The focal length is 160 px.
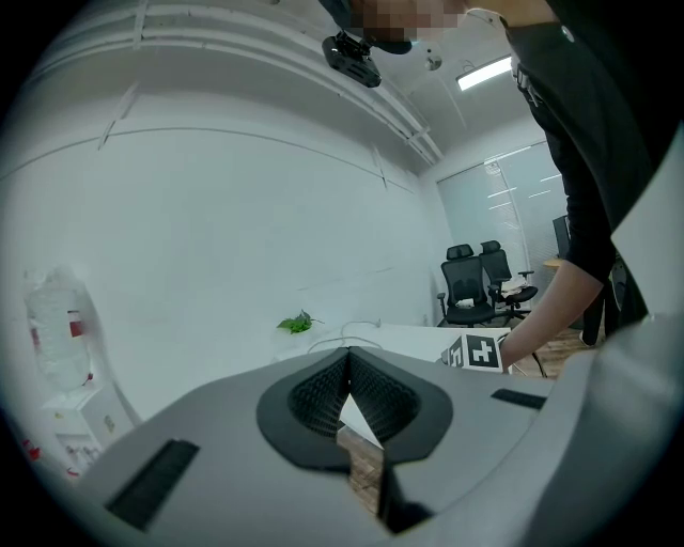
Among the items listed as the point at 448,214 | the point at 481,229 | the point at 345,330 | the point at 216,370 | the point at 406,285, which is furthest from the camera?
the point at 448,214

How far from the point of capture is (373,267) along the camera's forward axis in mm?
1408

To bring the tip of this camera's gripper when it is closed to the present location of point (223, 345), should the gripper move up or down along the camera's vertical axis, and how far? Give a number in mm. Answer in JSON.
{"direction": "down", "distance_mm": 297}

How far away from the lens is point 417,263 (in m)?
1.986

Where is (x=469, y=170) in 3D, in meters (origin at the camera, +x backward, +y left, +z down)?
(-2.057, -2.135, -1.744)

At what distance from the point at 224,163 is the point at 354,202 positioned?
105.4 centimetres

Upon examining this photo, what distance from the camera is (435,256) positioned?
2489mm

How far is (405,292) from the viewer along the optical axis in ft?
5.538

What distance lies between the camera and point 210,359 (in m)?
0.575

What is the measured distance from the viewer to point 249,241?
0.799m

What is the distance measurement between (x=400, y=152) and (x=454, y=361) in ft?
11.302

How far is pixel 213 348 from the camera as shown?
23.49 inches

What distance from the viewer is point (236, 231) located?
762mm

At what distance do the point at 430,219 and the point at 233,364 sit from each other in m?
3.261

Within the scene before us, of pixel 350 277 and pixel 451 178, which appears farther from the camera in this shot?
pixel 451 178

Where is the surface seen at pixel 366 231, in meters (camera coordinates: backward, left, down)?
(-1.430, -0.200, -0.377)

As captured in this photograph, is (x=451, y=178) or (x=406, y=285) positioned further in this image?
(x=451, y=178)

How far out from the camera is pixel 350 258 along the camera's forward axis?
1.248 meters

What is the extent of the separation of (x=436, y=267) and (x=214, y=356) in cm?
286.3

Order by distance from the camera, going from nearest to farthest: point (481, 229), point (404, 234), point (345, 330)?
1. point (345, 330)
2. point (404, 234)
3. point (481, 229)

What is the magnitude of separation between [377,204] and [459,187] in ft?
6.196

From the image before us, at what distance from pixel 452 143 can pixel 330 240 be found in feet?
10.046

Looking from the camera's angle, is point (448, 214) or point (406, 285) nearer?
point (406, 285)

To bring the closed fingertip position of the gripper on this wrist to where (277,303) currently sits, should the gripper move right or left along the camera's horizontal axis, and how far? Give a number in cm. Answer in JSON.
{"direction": "left", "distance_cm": 37.4}

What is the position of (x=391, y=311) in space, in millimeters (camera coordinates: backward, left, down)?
(-1476, -452, 368)

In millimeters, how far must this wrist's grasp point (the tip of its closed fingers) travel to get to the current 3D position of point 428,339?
673

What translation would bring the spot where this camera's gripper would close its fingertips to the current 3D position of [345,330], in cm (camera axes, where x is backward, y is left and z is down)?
(-86.3, -0.3, 30.9)
